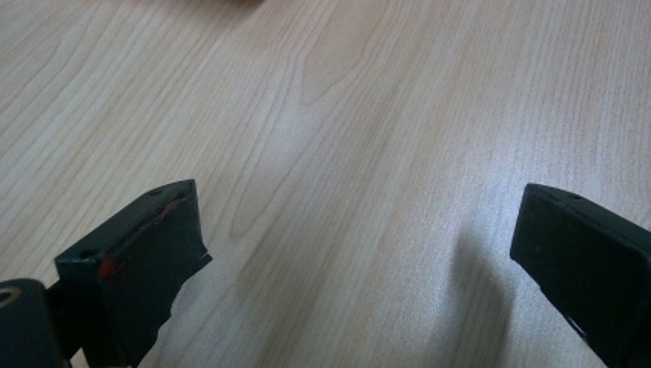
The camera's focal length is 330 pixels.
Operator: Give me the depth of the surface at (255, 135). I need it in inches. A rough figure will do. Return JSON.
Robot: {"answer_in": 5}
Operator: depth from camera for the surface at (464, 80)
I need it in inches. A rough figure will do. Return JSON.
Robot: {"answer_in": 5}
Operator: Find the distance between the surface at (146, 223) and the camera. I need it in inches. A rough figure will do. Return JSON.
Robot: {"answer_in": 3}
Operator: Distance of the surface at (249, 42) from the lens? I need it in inches. A rough figure will do. Return JSON.
Robot: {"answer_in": 6}
